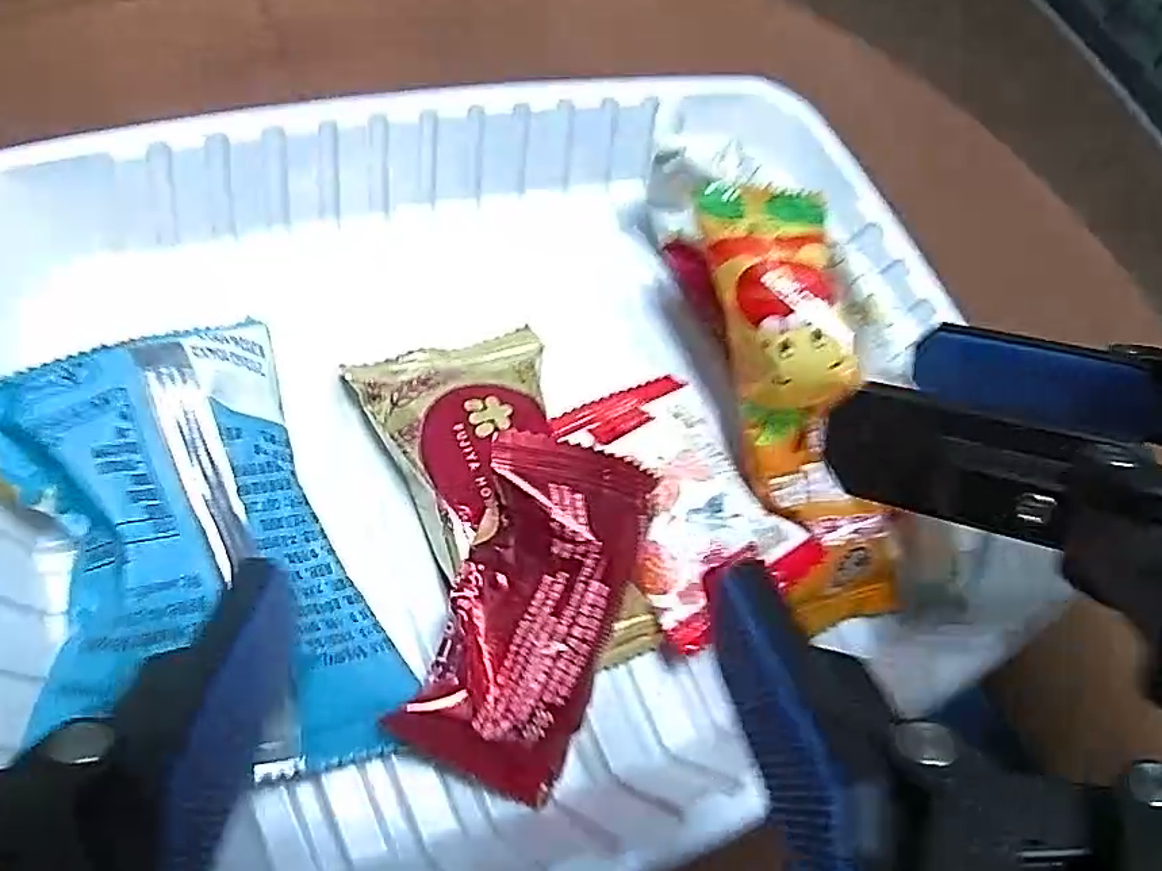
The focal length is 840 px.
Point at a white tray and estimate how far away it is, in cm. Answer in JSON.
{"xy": [372, 226], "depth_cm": 22.9}
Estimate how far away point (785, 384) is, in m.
0.19
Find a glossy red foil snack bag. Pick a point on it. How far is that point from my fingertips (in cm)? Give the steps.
Where the fingertips would meet: pixel (504, 586), depth ≈ 13.1 cm
Glossy red foil snack bag: pixel (499, 709), depth ≈ 14.8 cm
Forward = object depth - fingertip depth = 14.8 - 13.1 = 1.7 cm
Right of the fingertips ≈ -0.1 cm
Down from the fingertips ≈ 2.9 cm
Distance = √(forward² + right² + down²) = √(1.7² + (-0.1)² + 2.9²) = 3.4 cm
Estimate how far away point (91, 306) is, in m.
0.20
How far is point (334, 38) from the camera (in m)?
0.27
